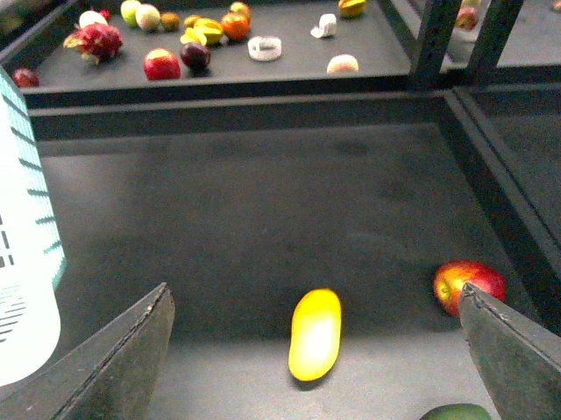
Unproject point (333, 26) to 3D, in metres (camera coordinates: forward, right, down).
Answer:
(1.051, 0.160, -0.570)

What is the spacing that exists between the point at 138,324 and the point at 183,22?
4.403 feet

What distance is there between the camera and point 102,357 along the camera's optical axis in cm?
6.9

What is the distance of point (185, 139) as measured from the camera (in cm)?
76.8

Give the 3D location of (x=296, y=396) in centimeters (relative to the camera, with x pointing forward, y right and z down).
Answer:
(42.2, 1.9, 22.2)

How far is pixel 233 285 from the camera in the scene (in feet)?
1.719

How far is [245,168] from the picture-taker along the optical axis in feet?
2.283

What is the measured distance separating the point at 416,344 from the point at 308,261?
189 mm

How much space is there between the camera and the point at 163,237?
58.9cm

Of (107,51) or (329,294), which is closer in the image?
(329,294)

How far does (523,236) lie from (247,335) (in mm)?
425

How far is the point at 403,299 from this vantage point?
49.6 cm

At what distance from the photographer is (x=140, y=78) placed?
37.24 inches

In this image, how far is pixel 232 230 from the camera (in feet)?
1.943

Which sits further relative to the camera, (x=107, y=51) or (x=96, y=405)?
(x=107, y=51)

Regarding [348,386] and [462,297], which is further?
[348,386]

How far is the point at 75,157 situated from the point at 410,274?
0.708 m

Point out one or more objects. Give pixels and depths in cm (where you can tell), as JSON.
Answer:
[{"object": "back shelf", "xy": [289, 66], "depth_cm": 95.7}, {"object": "mango", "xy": [316, 334], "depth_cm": 42.6}, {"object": "red apple", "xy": [468, 283]}]
